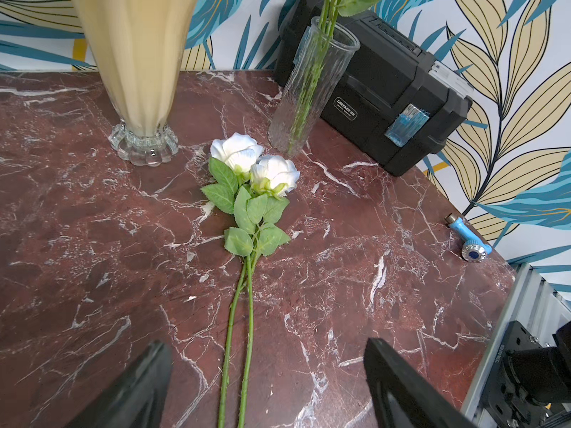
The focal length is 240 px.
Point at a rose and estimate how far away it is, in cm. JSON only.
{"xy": [273, 176], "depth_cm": 36.1}
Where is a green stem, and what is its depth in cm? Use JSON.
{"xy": [238, 290], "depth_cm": 30.1}
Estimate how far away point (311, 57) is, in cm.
35.4
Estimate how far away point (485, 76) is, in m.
0.540
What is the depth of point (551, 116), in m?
0.483
